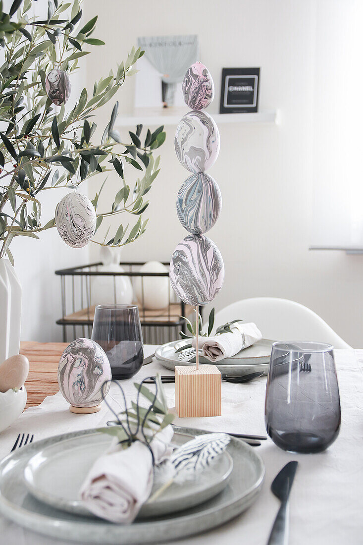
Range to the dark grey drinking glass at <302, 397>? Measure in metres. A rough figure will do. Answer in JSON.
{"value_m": 0.81}
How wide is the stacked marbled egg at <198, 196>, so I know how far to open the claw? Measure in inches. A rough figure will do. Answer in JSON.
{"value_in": 2}
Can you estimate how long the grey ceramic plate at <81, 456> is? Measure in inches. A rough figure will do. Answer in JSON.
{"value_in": 7}
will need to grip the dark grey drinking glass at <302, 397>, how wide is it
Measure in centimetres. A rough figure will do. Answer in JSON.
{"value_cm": 8}
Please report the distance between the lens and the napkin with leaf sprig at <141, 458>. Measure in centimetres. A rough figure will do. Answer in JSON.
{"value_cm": 67}
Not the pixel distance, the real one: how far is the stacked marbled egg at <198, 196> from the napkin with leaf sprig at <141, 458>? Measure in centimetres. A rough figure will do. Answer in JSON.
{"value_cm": 41}
